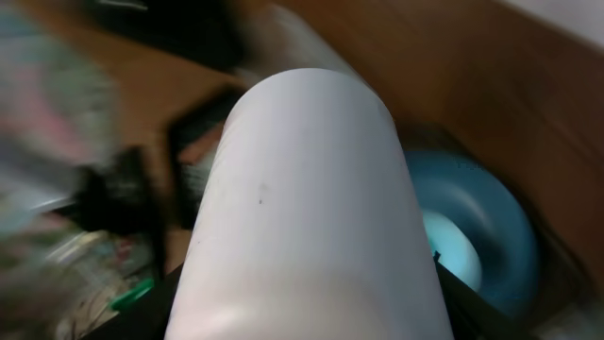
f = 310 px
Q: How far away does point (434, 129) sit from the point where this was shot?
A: 18 in.
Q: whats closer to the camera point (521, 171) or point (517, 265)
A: Point (517, 265).
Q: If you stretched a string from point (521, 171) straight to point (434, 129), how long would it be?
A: 5 in.
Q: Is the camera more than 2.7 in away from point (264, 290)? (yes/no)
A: No.
